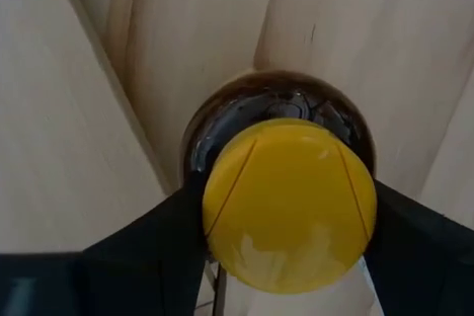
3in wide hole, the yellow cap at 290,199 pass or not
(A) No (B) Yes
(B) Yes
